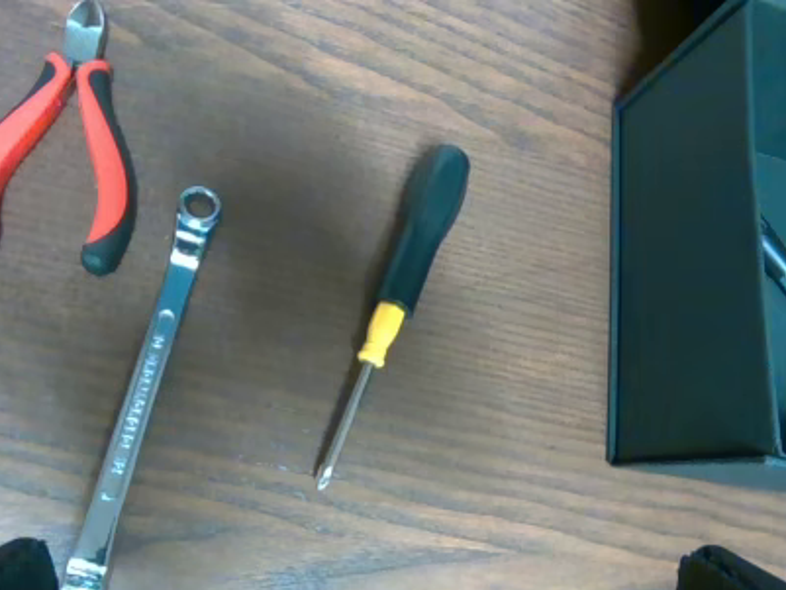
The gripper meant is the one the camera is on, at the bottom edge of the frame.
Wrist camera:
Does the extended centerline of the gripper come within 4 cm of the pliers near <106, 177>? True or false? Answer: False.
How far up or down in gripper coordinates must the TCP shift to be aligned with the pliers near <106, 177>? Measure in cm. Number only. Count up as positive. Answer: 2.9
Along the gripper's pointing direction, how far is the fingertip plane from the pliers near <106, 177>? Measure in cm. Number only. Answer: 16.2
